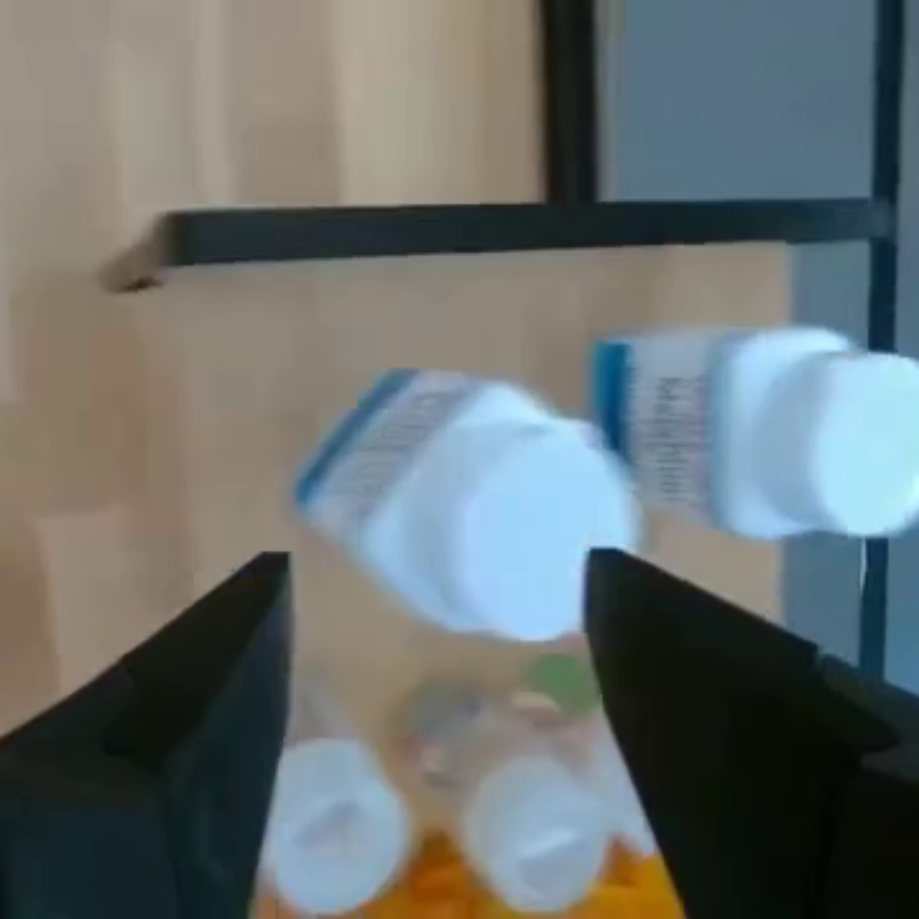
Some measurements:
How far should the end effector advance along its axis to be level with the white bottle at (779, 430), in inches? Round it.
3 inches
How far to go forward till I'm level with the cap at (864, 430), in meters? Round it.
0.07 meters
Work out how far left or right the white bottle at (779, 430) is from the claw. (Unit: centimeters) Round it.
Right: 8 centimeters
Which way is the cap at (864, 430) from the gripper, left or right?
Right
